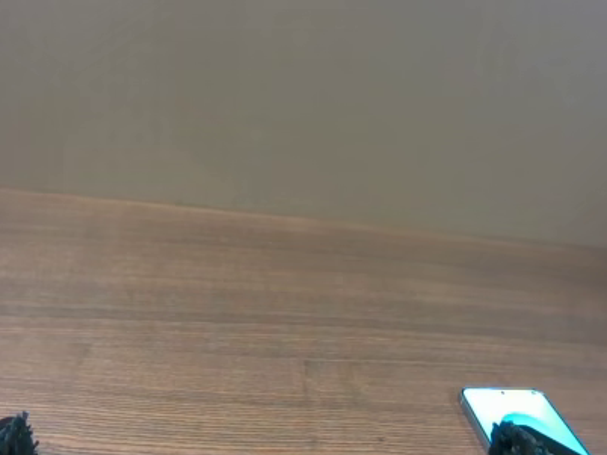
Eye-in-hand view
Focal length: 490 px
**Question:** Estimate the left/right move needed to align the gripper with the phone @ (494,405).
[A] left 0.166 m [B] right 0.166 m
**Answer:** B

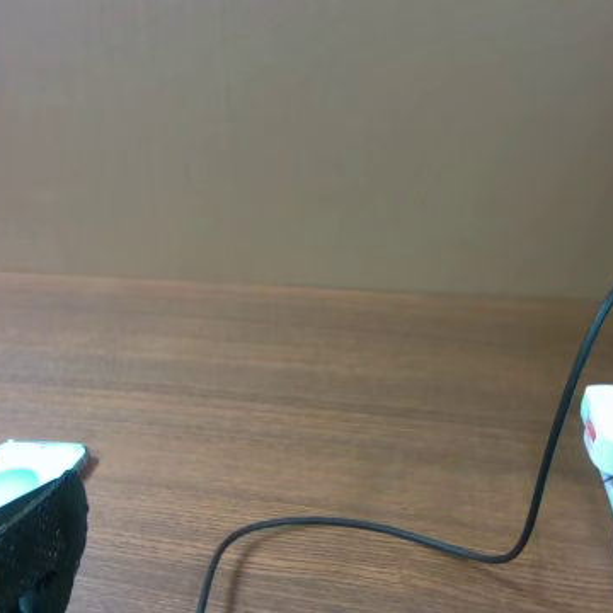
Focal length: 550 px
**Question:** Estimate the left/right move needed to align the gripper with the phone @ (21,465).
[A] left 0.223 m [B] right 0.223 m
**Answer:** A

